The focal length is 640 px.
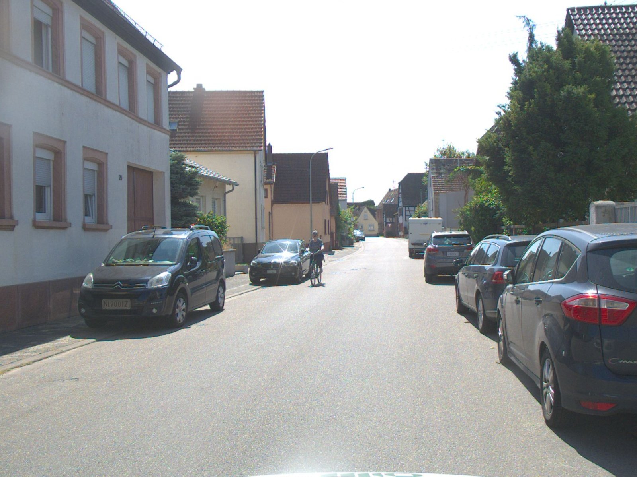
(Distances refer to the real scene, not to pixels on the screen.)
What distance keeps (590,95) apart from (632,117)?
1338 mm

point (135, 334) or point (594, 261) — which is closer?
point (594, 261)

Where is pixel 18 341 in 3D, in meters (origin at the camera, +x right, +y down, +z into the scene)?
(-4.81, 1.58, 10.49)

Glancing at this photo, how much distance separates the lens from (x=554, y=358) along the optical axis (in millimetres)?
5392

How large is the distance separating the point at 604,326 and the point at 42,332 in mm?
9779

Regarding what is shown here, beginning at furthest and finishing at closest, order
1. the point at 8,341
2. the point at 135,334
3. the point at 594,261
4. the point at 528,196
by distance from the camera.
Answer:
the point at 528,196
the point at 135,334
the point at 8,341
the point at 594,261

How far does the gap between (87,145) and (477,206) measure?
17400mm

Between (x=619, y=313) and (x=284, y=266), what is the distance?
726 inches

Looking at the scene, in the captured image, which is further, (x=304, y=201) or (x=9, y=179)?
(x=304, y=201)

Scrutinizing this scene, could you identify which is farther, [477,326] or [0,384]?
[477,326]

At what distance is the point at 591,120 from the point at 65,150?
1264 centimetres

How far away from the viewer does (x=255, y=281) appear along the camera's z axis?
76.4 ft

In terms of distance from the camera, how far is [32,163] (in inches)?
475

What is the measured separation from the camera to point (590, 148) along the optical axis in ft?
54.9

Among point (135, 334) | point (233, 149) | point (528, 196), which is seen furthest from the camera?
point (233, 149)

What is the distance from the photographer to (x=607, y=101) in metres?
17.2

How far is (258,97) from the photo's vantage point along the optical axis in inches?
1676

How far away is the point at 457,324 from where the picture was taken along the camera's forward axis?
11153mm

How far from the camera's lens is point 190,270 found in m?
12.3

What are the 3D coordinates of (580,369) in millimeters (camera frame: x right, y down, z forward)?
(1943, 931, 4718)

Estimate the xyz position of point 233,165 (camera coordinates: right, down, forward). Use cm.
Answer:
(-515, -425, 3922)

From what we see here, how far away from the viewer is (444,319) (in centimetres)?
1171

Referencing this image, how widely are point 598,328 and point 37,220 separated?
35.3ft
